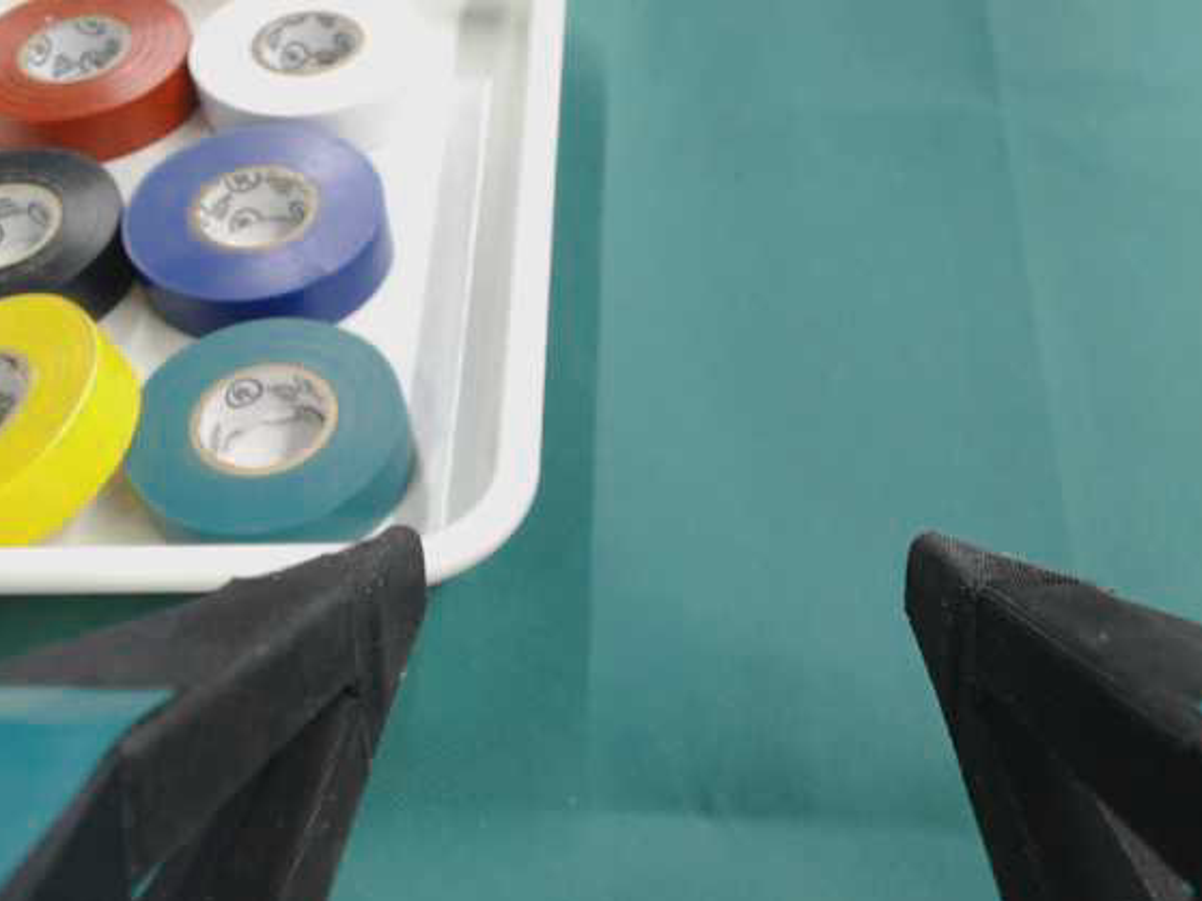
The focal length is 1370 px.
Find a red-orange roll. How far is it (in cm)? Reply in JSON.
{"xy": [85, 76], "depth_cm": 43.4}
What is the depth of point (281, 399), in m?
0.364
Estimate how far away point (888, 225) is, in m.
0.418
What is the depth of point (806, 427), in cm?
37.0
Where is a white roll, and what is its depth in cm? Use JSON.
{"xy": [339, 65], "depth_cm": 43.3}
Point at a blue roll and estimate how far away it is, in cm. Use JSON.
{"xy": [263, 220], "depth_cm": 41.6}
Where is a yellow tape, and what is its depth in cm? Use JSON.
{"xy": [48, 389], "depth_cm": 33.2}
